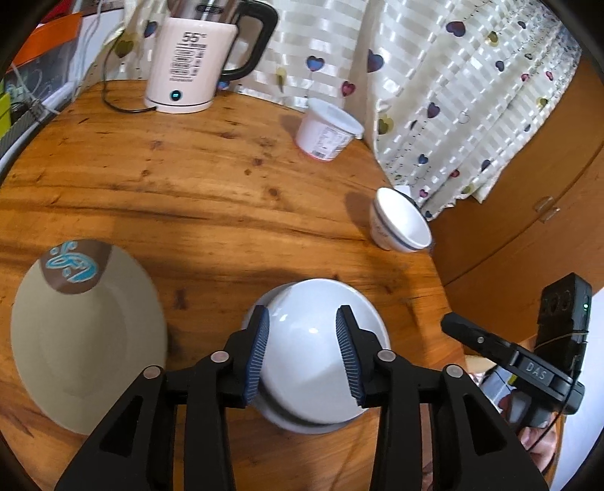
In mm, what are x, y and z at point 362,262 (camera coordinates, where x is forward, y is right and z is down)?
(312, 86, 13)

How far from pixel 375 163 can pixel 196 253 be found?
19.92 inches

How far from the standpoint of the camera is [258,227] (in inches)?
10.31

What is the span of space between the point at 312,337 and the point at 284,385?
3.7 centimetres

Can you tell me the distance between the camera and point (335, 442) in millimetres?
165

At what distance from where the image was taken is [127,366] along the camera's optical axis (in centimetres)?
11.2

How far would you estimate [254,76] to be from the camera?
41.7cm

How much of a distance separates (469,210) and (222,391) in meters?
1.119

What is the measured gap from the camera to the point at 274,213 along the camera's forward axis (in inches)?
11.23

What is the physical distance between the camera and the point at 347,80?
0.491 metres

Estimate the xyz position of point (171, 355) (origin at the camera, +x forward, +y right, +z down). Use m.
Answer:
(0.152, -0.104, 0.082)

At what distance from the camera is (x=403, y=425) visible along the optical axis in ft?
0.150

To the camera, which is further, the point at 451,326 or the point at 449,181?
the point at 449,181

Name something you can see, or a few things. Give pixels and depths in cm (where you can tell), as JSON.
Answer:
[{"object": "beige plate", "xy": [86, 340]}, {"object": "blue band", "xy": [392, 235]}, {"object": "round wooden table", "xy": [188, 189], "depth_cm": 24.4}]

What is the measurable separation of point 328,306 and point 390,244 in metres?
0.185

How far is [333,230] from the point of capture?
1.047ft

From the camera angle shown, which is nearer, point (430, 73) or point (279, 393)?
point (279, 393)

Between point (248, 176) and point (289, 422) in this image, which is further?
point (248, 176)
